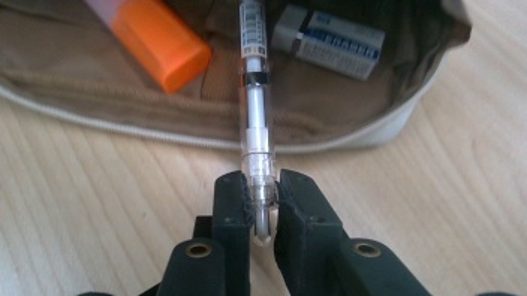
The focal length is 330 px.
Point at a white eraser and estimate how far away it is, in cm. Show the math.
Location: (328, 41)
Endpoints: (275, 24), (379, 58)
Size in the image = sqrt((379 - 275)^2 + (58 - 24)^2) = 109 px
True size ≈ 4.3 cm
Depth = focal length * true size / size in the image = 330 * 4.3 / 109 = 13.0 cm
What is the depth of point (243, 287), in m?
0.074
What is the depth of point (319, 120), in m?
0.127
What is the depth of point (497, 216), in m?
0.121
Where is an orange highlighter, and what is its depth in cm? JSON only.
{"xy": [156, 38], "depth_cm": 12.1}
